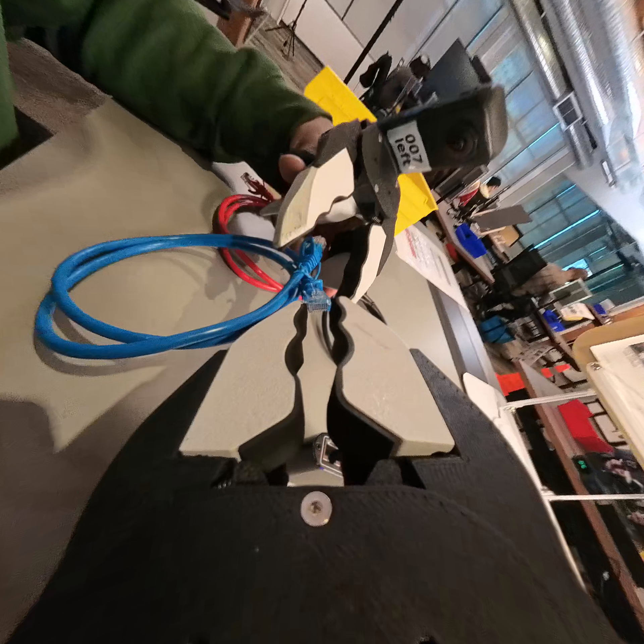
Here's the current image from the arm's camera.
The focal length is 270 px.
How far away from the viewer does point (62,470) sit? [cm] about 12.8 centimetres
What depth would a depth sensor at the camera report for point (569,428)? [cm] about 148.1 centimetres
Point (459,199) is how far from the camera? [cm] about 313.9 centimetres
nearer the camera? point (40,389) or point (185,193) point (40,389)
Is point (478,272) more distant from the camera than 380 centimetres? no
Quick one: depth of point (519,442)? [cm] about 48.8 centimetres
